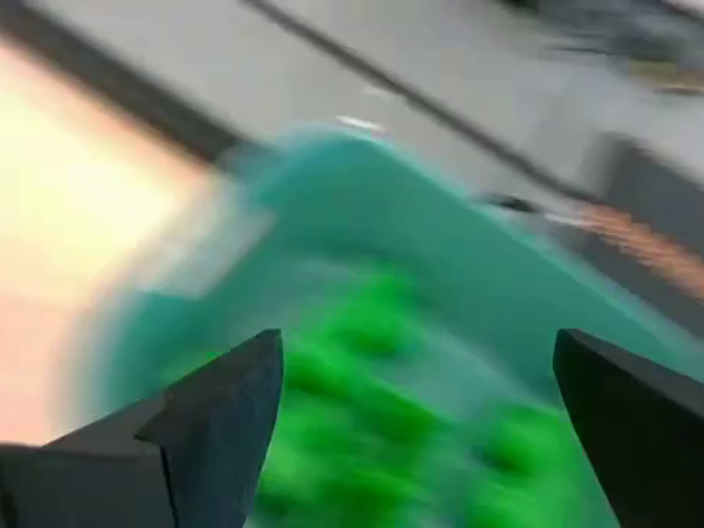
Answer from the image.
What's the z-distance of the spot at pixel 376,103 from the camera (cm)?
149.2 centimetres.
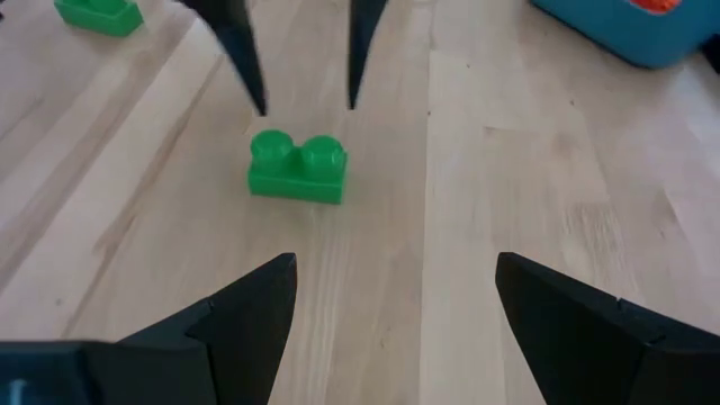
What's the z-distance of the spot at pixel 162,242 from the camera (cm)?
22.1 centimetres.
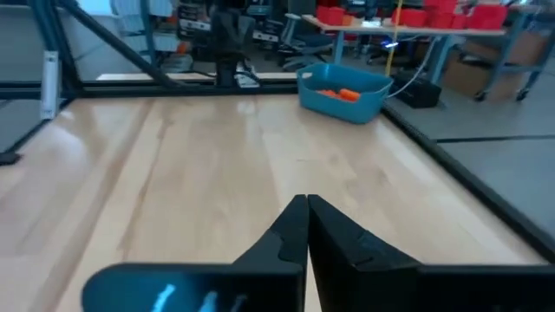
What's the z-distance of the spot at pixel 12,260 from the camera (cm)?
29.5 centimetres.
